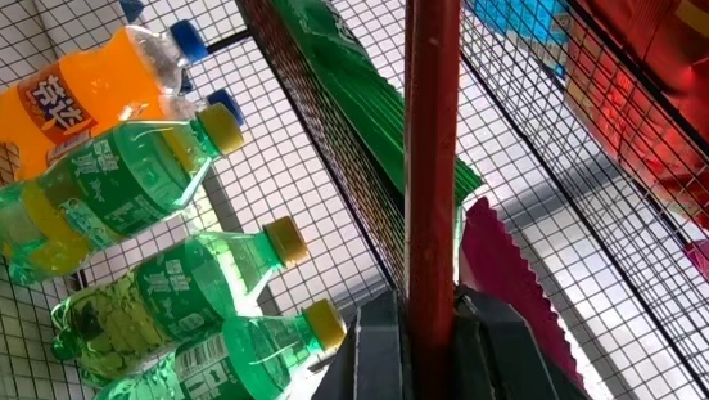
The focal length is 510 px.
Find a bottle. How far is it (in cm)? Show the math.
Pixel: (127, 179)
Edge pixels: (84, 144), (133, 235)
Span in the image = sqrt((133 - 84)^2 + (235 - 144)^2) = 103 px
Physical span: about 5.7 cm
Distance = focal length * physical span / span in the image = 510 * 5.7 / 103 = 28.2 cm
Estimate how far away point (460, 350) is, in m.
0.07
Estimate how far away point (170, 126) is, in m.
0.30
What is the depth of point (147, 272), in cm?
29.9
